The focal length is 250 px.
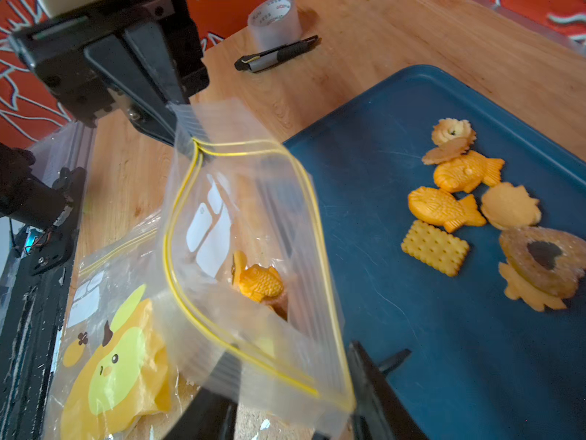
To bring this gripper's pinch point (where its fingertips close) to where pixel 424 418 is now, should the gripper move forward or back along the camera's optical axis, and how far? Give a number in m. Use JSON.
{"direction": "forward", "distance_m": 0.088}

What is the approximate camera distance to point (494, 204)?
0.704 ft

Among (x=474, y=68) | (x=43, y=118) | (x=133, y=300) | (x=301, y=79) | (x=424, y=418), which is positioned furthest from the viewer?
(x=43, y=118)

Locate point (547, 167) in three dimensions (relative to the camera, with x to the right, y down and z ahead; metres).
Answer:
(0.240, -0.046, 0.230)

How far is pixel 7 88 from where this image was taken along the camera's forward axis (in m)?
0.532

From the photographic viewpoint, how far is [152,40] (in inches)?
5.57

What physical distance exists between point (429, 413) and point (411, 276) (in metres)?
0.096

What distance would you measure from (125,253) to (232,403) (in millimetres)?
324

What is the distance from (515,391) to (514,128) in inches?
8.89

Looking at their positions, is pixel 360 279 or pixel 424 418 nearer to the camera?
pixel 424 418

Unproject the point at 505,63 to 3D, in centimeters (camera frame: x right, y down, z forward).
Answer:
(26.2, -17.9, 29.7)

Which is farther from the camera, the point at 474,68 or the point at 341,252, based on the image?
the point at 474,68

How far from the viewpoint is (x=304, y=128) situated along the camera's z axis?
1.167 feet

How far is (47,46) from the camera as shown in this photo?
0.130 m

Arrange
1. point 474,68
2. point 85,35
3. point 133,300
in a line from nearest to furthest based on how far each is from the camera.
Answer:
point 85,35
point 133,300
point 474,68

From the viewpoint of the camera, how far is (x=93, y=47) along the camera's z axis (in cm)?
13.3

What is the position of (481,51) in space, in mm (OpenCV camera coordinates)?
(247, -205, 317)

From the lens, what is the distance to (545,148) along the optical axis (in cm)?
23.3

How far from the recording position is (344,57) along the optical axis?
39.7 cm

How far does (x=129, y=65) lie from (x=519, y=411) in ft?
1.059

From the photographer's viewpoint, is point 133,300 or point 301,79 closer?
point 133,300

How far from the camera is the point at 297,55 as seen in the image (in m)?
0.440

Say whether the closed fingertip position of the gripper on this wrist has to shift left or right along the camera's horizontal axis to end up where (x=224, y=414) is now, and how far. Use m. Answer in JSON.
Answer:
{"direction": "left", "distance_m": 0.022}

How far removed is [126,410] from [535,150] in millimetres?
444

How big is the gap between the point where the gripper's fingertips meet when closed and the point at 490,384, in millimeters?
177

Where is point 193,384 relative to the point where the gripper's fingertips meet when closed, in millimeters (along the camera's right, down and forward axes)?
(-102, 106, 156)

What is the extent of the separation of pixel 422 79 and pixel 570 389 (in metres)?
0.321
